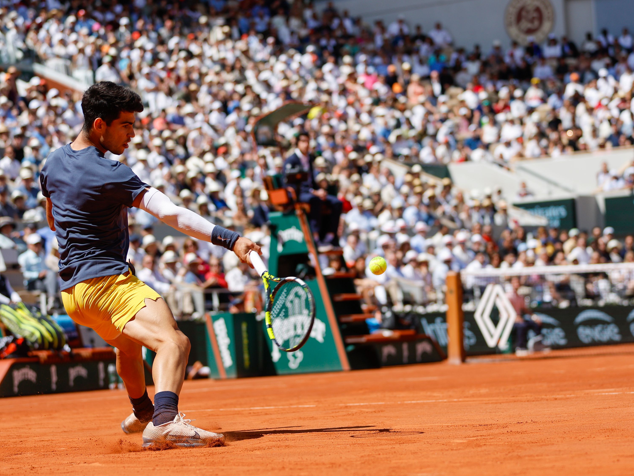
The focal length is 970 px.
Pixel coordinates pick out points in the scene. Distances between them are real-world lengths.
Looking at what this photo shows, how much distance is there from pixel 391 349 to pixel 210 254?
497 cm

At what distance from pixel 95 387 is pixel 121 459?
354 inches

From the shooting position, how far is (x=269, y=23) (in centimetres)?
3305

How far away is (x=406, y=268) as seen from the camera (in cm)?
1905

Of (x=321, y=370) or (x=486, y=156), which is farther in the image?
(x=486, y=156)

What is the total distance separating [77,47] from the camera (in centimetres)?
2420

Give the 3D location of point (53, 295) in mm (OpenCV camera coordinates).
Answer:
(-4042, 872, 14787)

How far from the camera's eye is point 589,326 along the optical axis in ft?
62.9

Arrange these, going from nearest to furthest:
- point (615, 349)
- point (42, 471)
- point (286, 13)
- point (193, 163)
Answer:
point (42, 471), point (615, 349), point (193, 163), point (286, 13)

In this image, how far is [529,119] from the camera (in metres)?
30.0

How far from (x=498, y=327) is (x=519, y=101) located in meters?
14.6

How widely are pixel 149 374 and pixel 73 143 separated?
8613 mm

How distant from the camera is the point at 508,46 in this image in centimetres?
3663

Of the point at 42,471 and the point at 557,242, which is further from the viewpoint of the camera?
the point at 557,242

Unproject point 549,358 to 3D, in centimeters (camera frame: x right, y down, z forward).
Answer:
(383, 198, 1622)

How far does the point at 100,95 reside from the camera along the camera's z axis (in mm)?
5793

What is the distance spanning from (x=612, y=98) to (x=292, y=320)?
63.7 ft

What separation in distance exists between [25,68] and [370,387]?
1586 cm

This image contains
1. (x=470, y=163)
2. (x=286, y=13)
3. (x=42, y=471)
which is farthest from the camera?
(x=286, y=13)

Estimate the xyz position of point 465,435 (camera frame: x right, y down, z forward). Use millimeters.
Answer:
(820, 1094, 5418)

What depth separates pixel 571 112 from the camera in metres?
29.6

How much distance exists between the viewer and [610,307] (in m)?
19.4

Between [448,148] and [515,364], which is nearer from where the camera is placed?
[515,364]
